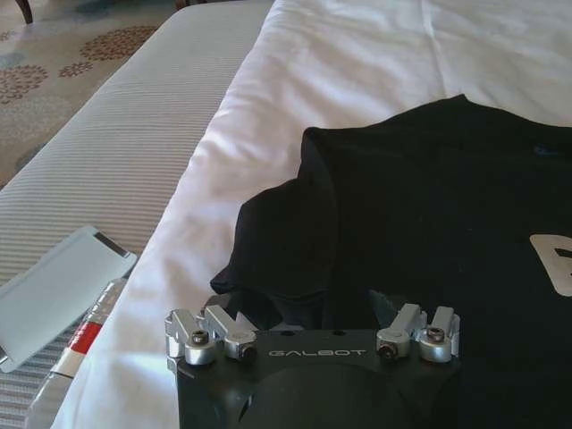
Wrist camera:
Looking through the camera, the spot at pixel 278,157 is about 0.373 meters away.
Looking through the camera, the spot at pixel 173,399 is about 0.219 meters away.
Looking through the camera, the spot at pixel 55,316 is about 0.451 meters away.
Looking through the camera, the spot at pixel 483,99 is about 0.385 meters away.
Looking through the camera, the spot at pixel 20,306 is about 0.470 meters away.
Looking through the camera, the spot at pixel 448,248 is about 0.255 meters away.
